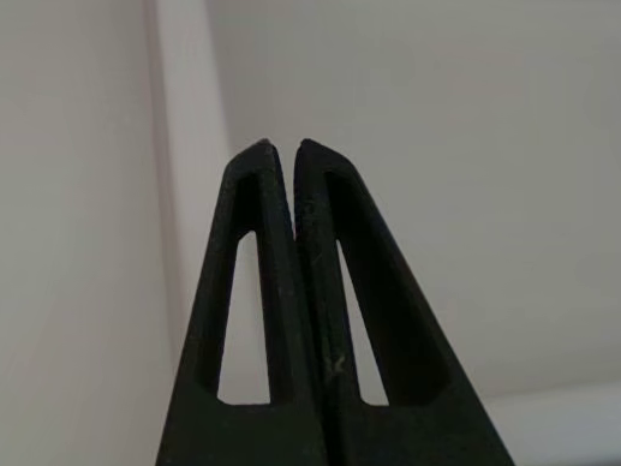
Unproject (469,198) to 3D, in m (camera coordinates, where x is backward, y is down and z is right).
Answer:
(-0.342, -0.015, 0.067)

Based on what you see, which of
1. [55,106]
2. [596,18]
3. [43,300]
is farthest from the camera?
[596,18]

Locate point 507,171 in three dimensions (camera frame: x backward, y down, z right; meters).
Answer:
(-0.355, -0.028, 0.086)

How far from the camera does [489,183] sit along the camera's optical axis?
35.0 cm

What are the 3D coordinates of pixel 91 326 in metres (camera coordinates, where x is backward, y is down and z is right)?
(-0.237, 0.029, -0.069)

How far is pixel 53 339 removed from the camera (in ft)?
0.763

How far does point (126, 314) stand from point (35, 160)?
0.078m

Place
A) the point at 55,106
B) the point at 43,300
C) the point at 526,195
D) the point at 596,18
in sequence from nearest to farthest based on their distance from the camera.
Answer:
1. the point at 43,300
2. the point at 55,106
3. the point at 526,195
4. the point at 596,18

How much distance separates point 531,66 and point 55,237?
262mm

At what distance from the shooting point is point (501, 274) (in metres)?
0.321

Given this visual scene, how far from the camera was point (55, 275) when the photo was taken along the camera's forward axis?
9.70 inches

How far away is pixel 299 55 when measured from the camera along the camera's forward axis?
36.5 centimetres

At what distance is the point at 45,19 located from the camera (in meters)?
0.328

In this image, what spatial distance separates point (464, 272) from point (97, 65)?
17.2 cm

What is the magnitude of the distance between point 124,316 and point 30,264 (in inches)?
1.52

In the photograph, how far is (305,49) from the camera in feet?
1.210

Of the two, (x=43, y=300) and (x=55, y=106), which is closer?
(x=43, y=300)

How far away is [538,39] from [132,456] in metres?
0.313

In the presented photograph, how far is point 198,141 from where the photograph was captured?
16.4 centimetres

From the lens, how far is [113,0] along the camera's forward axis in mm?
339

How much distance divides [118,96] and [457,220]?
14.9 cm

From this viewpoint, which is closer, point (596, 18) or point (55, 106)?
point (55, 106)

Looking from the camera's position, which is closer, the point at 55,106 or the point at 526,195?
the point at 55,106
